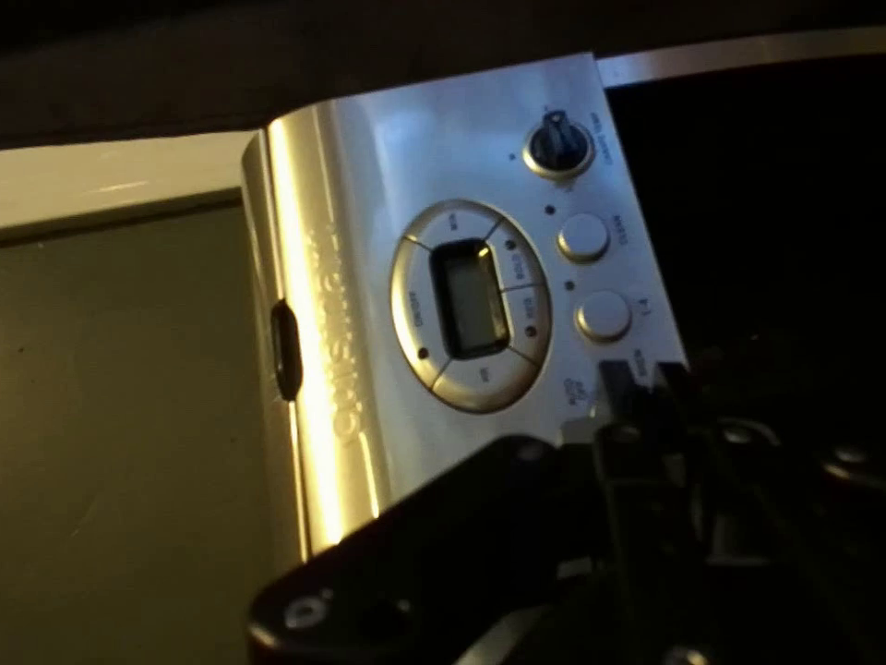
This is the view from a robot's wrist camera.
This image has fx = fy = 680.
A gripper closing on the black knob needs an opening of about 0.017m.
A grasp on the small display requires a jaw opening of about 0.018m.
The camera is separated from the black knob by 0.204m.
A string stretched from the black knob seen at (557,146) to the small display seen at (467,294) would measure 0.053m.
